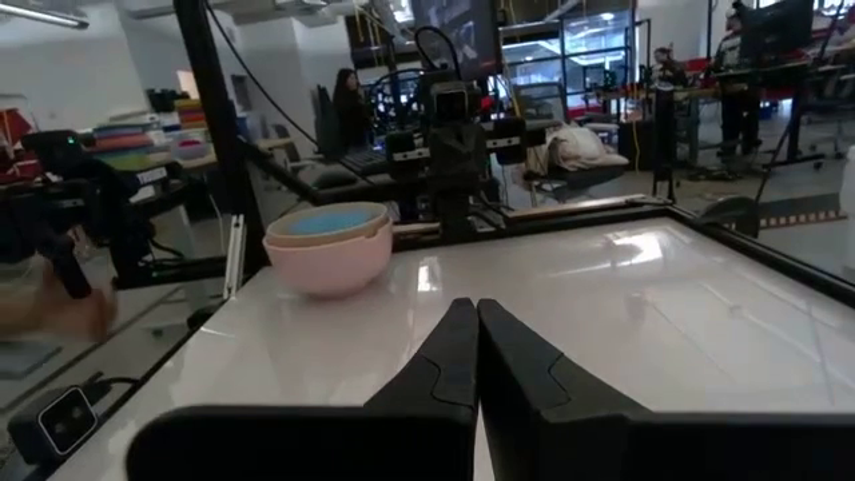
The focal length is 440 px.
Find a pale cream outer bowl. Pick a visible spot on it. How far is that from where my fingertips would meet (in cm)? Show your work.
Where the fingertips would meet: at (473, 316), depth ≈ 10.9 cm
Pale cream outer bowl: at (334, 267), depth ≈ 54.9 cm
Ahead = object depth − fingertip depth = 54.9 − 10.9 = 44.0 cm
Right of the fingertips ≈ -13.2 cm
Down from the fingertips ≈ 1.4 cm
Total distance = √(ahead² + right² + down²) = √(44.0² + (-13.2)² + 1.4²) = 46.0 cm
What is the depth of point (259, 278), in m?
0.706
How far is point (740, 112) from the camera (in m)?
3.586
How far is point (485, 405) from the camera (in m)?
0.089
